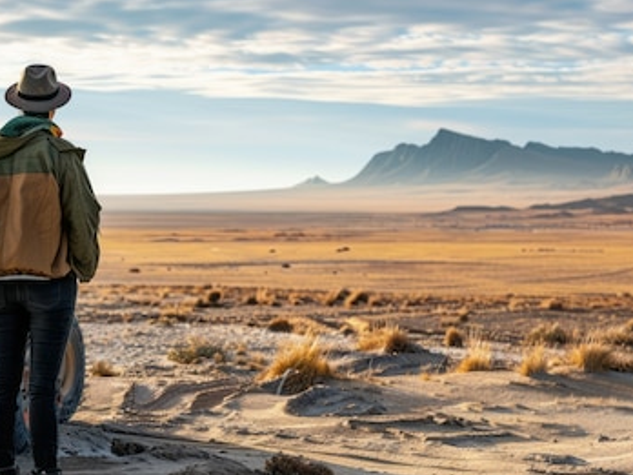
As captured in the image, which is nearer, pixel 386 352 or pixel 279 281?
pixel 386 352

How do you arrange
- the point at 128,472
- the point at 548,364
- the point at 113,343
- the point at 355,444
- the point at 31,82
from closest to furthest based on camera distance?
1. the point at 31,82
2. the point at 128,472
3. the point at 355,444
4. the point at 548,364
5. the point at 113,343

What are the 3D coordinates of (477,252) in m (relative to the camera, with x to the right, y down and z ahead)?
(8.46, 0.76, 75.94)

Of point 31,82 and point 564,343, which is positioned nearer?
point 31,82

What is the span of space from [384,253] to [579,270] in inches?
780

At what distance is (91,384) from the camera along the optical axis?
1426 cm

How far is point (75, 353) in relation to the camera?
30.7 feet

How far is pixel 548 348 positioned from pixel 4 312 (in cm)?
1478

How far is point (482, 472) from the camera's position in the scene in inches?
369

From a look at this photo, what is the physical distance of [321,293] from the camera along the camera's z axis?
36.5 metres

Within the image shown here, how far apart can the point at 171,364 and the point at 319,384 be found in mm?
3894

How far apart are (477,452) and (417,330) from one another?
1375 centimetres

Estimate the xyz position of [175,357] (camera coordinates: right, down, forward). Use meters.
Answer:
(-1.72, 1.47, 17.43)

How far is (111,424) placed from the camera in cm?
1082

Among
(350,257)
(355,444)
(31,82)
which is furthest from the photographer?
(350,257)

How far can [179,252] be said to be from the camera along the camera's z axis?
251 ft

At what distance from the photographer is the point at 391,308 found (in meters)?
30.5

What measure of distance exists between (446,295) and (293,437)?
2617 cm

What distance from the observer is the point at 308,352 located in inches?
563

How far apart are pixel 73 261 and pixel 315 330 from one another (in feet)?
54.6

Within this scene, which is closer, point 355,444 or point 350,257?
point 355,444

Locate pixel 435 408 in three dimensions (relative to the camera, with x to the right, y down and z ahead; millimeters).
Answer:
(1048, 1507, 12711)

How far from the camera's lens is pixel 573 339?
21496 millimetres
